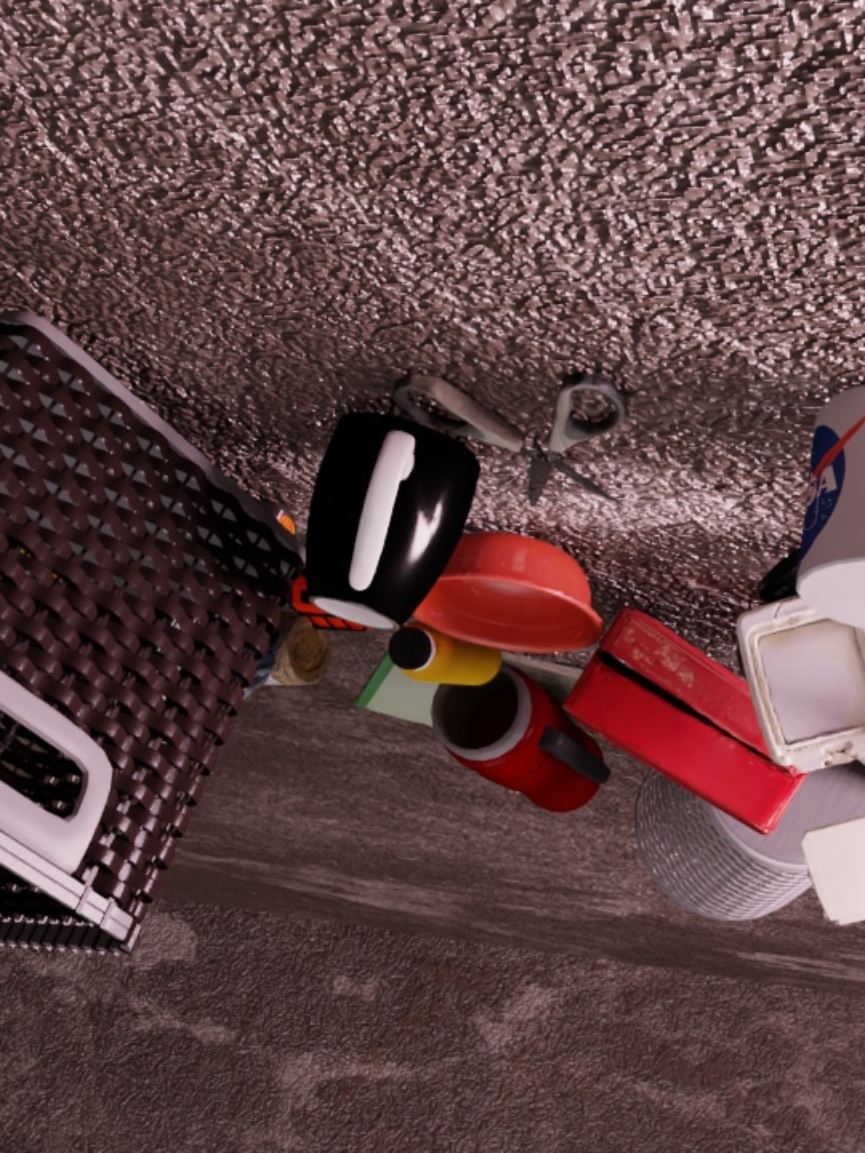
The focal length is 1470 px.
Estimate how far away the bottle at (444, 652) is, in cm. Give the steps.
Edges: (388, 641), (497, 674)
Actual span parallel to the image plane ≈ 8.0 cm
Span in pixels = sqrt((497 - 388)^2 + (674 - 641)^2) = 114 px
Distance = focal length * actual span / span in pixels = 1470 * 8.0 / 114 = 103.2 cm
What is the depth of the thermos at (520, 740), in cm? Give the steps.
Edges: (446, 684), (579, 808)
Actual span parallel to the image plane ≈ 14.6 cm
Span in pixels = sqrt((579 - 446)^2 + (808 - 684)^2) = 182 px
Distance = focal length * actual span / span in pixels = 1470 * 14.6 / 182 = 117.9 cm
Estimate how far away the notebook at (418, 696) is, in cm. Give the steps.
Edges: (360, 692), (569, 689)
Actual span parallel to the image plane ≈ 17.9 cm
Span in pixels = sqrt((569 - 360)^2 + (692 - 689)^2) = 209 px
Distance = focal length * actual span / span in pixels = 1470 * 17.9 / 209 = 125.9 cm
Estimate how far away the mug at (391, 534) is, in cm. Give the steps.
Edges: (416, 423), (350, 622)
Actual span parallel to the image plane ≈ 11.1 cm
Span in pixels = sqrt((416 - 350)^2 + (622 - 423)^2) = 210 px
Distance = focal length * actual span / span in pixels = 1470 * 11.1 / 210 = 77.7 cm
